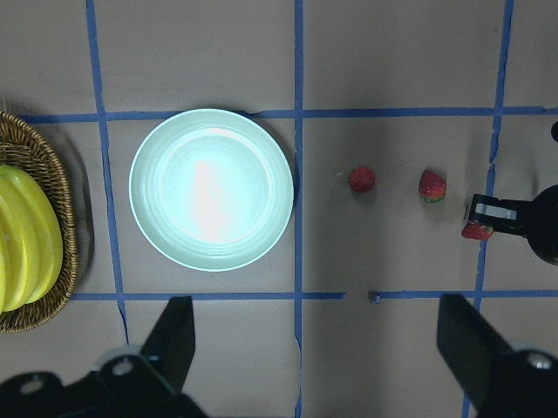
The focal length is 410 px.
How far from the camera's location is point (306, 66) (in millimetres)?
473

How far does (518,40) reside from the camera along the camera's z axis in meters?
0.466

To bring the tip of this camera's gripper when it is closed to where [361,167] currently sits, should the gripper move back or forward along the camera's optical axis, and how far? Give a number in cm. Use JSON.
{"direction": "forward", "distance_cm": 33.6}

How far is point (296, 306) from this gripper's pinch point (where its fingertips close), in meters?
0.394

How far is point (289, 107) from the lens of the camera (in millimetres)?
484

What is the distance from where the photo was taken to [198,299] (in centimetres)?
54.1

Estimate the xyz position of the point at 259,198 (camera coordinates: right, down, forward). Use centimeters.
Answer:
(-3.3, -1.2, 50.2)

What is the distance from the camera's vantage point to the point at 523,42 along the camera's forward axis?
467 mm

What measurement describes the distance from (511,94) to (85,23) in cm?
50.2

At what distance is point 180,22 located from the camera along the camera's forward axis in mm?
463

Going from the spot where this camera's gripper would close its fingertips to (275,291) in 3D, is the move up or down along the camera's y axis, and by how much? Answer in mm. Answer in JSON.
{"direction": "down", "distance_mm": 72}

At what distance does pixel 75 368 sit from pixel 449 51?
637 millimetres

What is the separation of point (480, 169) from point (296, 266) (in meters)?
0.260

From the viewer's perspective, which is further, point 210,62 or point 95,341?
point 95,341

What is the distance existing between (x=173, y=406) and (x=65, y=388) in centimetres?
3.8

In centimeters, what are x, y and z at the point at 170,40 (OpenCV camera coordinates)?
(-13.3, -19.2, 46.7)

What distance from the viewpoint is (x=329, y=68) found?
47.3cm

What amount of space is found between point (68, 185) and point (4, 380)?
30.4 cm

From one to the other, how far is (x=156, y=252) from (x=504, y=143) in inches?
17.87

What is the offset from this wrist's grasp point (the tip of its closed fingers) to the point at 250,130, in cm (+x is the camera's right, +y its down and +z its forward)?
(-5.3, -12.9, 31.5)

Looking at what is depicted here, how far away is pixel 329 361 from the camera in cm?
56.1

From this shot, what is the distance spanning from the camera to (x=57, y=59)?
0.473 metres

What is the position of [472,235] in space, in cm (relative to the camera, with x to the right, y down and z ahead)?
(20.2, 3.0, 44.0)

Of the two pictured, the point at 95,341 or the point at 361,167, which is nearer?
the point at 361,167

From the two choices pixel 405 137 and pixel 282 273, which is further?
pixel 282 273
